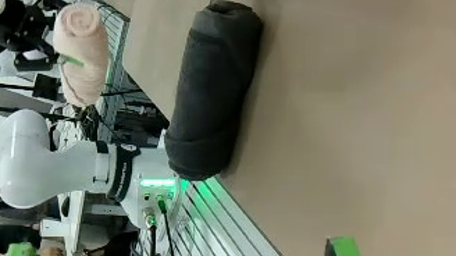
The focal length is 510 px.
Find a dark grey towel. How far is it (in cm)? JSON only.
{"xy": [224, 34], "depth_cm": 53.3}
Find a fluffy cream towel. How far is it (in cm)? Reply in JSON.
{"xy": [79, 29], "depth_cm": 74.2}
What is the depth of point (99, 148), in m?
1.070
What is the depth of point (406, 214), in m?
0.327
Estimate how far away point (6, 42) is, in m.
0.767
